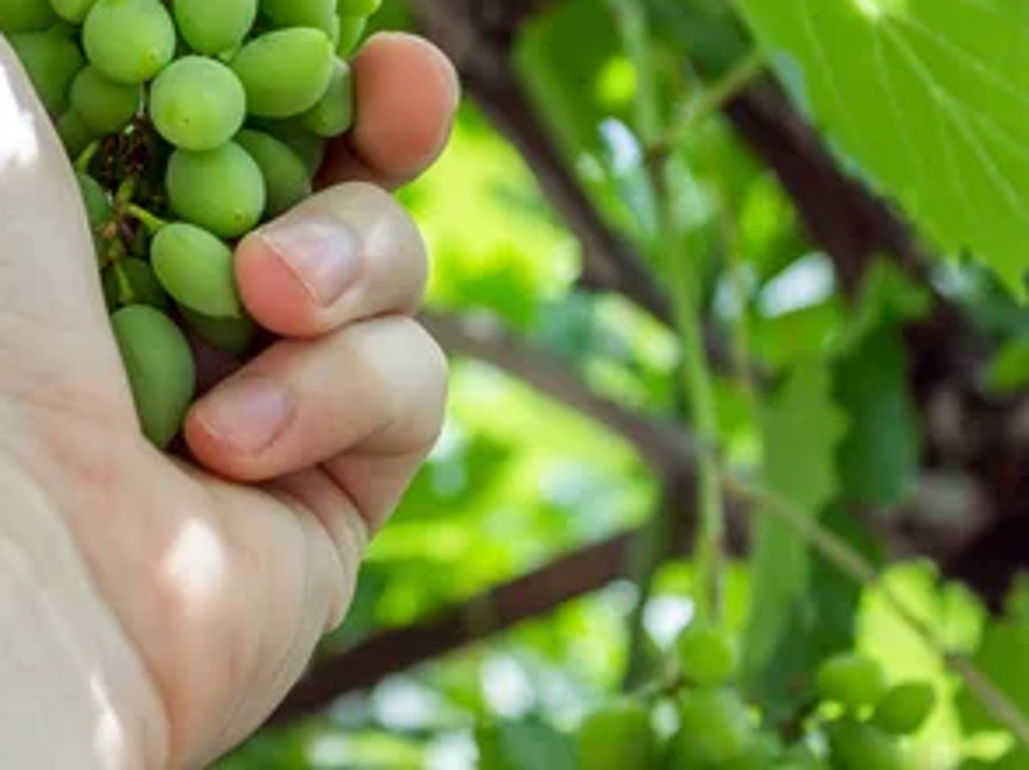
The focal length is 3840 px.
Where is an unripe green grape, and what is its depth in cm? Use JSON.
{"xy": [155, 369], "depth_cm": 46.2}
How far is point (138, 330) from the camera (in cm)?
46.4
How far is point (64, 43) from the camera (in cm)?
48.1
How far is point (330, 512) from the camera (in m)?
0.500
